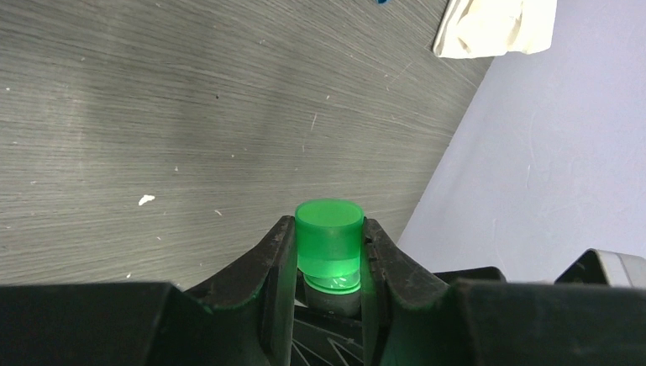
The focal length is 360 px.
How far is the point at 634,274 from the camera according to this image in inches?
5.96

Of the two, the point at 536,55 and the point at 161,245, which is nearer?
the point at 161,245

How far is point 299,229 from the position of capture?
0.14 metres

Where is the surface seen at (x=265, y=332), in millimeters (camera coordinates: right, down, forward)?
(-11, 29, 71)

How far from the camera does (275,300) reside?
8.1 centimetres

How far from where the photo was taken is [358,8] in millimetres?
297

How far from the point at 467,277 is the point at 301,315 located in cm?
8.9

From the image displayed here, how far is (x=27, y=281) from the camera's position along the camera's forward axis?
0.21 meters

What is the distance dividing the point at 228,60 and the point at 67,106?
94mm

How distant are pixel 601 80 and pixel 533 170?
16.3 centimetres

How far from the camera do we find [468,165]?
0.65 metres

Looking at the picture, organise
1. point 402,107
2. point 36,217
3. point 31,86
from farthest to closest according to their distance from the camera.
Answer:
point 402,107 > point 36,217 > point 31,86

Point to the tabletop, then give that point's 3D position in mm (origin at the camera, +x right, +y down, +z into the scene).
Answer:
(144, 102), at (-102, -46, 209)

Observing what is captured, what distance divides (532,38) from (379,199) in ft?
1.06

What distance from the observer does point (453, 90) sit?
52.7 centimetres

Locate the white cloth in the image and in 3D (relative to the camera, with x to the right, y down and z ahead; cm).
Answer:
(496, 14), at (22.1, -21.3, 44.9)

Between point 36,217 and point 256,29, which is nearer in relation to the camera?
point 36,217

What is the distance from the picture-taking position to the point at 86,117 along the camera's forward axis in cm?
19.0

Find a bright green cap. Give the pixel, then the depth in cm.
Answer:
(330, 229), 13.0 cm

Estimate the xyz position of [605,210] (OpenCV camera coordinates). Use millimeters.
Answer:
(424, 42, 529)
